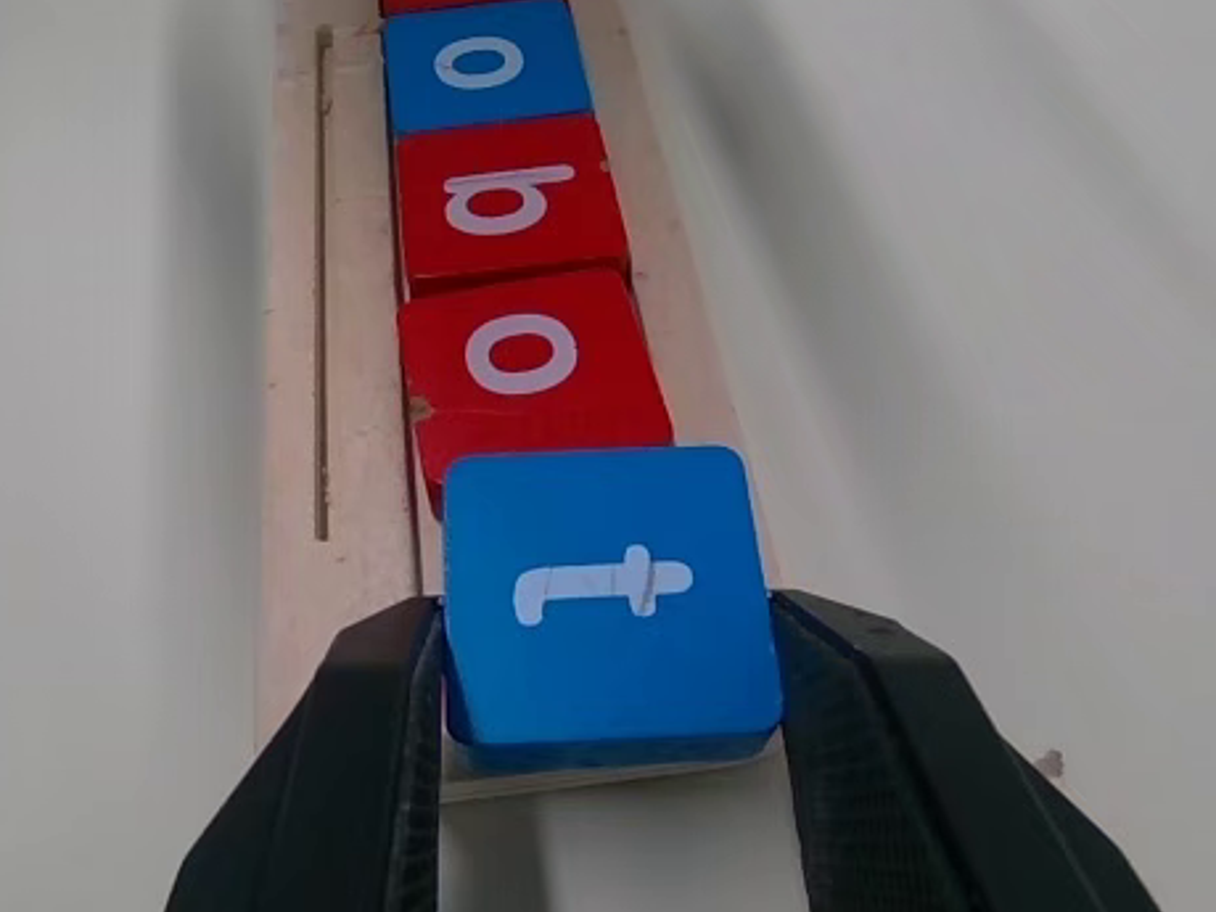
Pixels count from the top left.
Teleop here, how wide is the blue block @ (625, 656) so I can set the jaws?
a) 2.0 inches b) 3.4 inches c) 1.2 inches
c)
